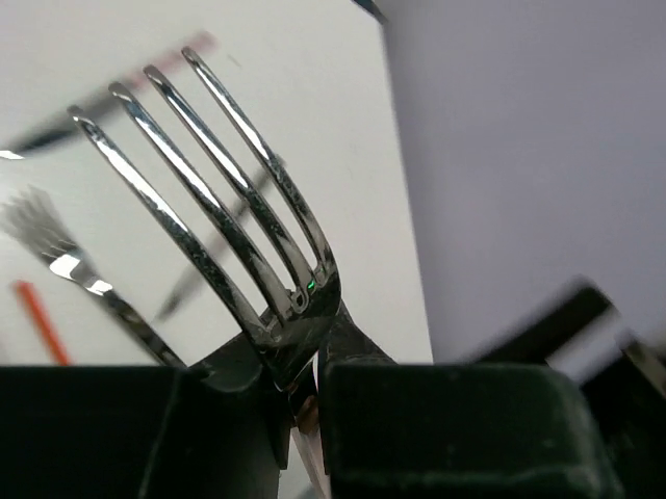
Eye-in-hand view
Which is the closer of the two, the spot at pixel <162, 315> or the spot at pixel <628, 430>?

The spot at pixel <628, 430>.

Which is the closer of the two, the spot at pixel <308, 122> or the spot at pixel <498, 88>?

The spot at pixel <308, 122>.

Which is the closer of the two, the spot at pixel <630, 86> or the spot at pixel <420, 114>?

The spot at pixel <630, 86>.

